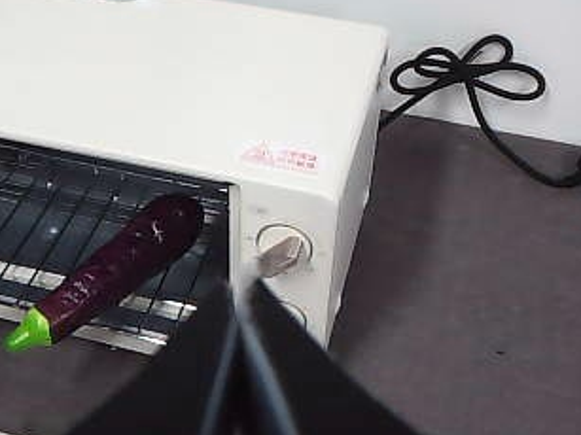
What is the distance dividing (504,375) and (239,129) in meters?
0.296

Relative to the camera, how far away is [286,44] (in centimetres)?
64.0

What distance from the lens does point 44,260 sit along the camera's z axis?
26.47 inches

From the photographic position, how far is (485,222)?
810 millimetres

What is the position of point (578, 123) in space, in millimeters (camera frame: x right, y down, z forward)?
(294, -97, 890)

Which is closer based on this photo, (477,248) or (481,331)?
(481,331)

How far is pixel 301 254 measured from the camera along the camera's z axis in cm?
55.4

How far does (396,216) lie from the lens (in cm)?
80.9

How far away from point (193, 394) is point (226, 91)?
509 mm

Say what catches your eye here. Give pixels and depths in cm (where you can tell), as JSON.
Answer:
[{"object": "dark purple eggplant", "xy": [110, 263], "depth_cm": 58.8}, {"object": "cream-white oven", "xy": [135, 65], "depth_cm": 61.1}, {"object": "black power cord", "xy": [474, 74]}]

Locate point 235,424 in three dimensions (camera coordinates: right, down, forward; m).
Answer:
(-0.007, 0.028, 0.117)

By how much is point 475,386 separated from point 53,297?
1.073 ft

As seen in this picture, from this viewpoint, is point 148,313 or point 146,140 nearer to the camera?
point 146,140

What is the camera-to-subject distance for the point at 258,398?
103 mm

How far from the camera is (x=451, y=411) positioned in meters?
0.662

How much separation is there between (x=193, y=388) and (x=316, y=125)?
48.0cm

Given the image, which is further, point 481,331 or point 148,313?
point 481,331

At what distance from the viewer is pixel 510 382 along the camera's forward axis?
2.244ft
